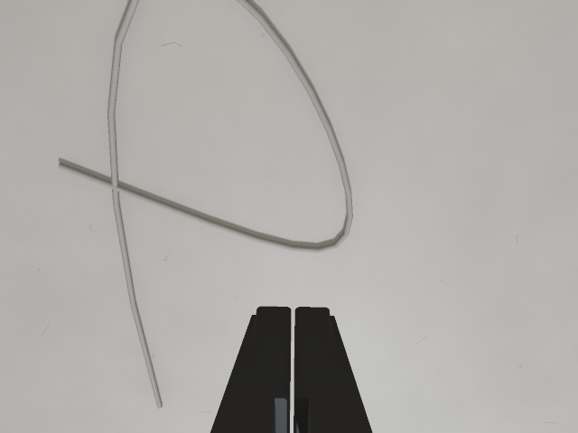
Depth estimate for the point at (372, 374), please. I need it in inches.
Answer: about 9.9 in
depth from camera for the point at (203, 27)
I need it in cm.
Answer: about 17.6 cm
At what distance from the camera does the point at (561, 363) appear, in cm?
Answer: about 24.4 cm
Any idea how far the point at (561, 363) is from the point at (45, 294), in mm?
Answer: about 301 mm
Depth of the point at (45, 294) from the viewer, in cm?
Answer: about 23.4 cm
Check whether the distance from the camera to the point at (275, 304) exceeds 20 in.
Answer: no
